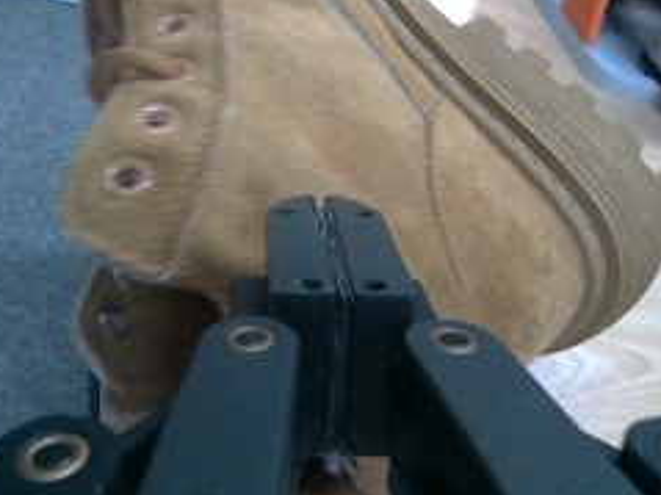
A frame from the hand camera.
**I want the one farther from the camera, the spot at (537, 31) or the tan boot located at (358, 120).
[A] the tan boot located at (358, 120) [B] the spot at (537, 31)**
[B] the spot at (537, 31)

**Can you tell how much farther the camera is from the spot at (20, 302) than from the spot at (358, 134)?
[A] 2142mm [B] 1183mm [C] 361mm [D] 653mm**
[D] 653mm

**If you stretched a string from the tan boot located at (358, 120) straight to the spot at (537, 31), how long would it be?
[A] 310mm [B] 191mm [C] 817mm [D] 503mm**
[A] 310mm

**Out of the spot at (560, 62) and the spot at (48, 430), which one is the farther away?
[A] the spot at (48, 430) [B] the spot at (560, 62)**
[B] the spot at (560, 62)

**Report the depth value at the spot at (471, 258).
[A] 316mm [B] 151mm**
[B] 151mm

